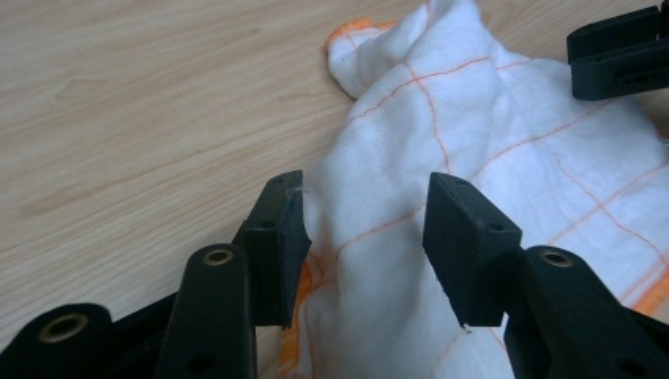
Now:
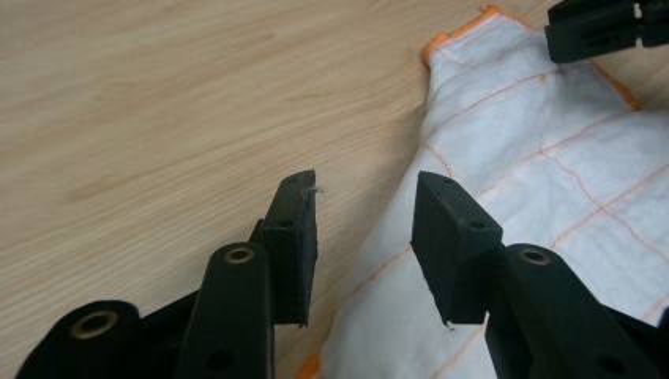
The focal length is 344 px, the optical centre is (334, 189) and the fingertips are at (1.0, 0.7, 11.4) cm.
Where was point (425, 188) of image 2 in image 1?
[438, 189]
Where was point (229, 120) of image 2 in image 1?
[212, 122]
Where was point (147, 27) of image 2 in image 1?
[118, 19]
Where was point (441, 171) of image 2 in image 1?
[446, 172]
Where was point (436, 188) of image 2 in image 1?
[450, 189]
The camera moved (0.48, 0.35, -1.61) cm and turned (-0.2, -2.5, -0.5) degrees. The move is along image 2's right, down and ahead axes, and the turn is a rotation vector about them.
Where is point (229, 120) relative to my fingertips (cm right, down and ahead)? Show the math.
Match in image 1: (212, 122)
Lens distortion: small
Corrected for the turn = (212, 122) rotated by (0.2, 2.5, 0.5) degrees = (229, 121)
Shift in y = 121 − 120 = 1 px, too small to triangulate
Depth ≈ 18.4 cm
Right of the camera = (x − centre x) × depth ÷ focal length = (229 − 334) × 18.4 ÷ 344 = -5.6 cm
Down from the camera = (y − centre y) × depth ÷ focal length = (120 − 189) × 18.4 ÷ 344 = -3.7 cm
From the fingertips = (right, down, depth) − fingertips = (-5.6, -3.7, 18.4) − (1.0, 0.7, 11.4) = (-6.6, -4.4, 7.0) cm
Is that point where the fingertips would close? no
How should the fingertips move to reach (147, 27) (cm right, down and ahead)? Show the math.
Match in image 1: (118, 19)
Lens distortion: small
Corrected for the turn = (118, 19) rotated by (0.2, 2.5, 0.5) degrees = (139, 20)
Shift in x = 139 − 147 = -8 px, too small to triangulate
Depth ≈ 21.9 cm
Right of the camera ≈ -12.1 cm
Down from the camera ≈ -10.5 cm
From the fingertips = (right, down, depth) − fingertips = (-12.1, -10.5, 21.9) − (1.0, 0.7, 11.4) = (-13.1, -11.2, 10.5) cm
Is that point where the fingertips would close? no
